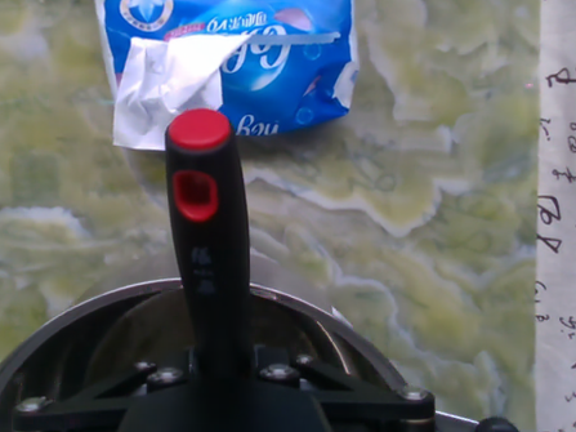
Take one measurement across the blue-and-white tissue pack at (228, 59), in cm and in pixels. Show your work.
Actual span: about 14.5 cm
Edges: (105, 59), (357, 59)
Apparent span = 357 - 105 = 252 px
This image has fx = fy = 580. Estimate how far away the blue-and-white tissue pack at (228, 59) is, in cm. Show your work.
Depth = focal length * actual span / apparent span = 580 * 14.5 / 252 = 33.4 cm
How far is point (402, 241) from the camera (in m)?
0.394
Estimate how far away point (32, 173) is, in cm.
38.3
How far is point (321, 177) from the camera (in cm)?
38.6
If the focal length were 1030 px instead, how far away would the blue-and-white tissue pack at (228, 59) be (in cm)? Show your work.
Depth = focal length * actual span / apparent span = 1030 * 14.5 / 252 = 59.3 cm
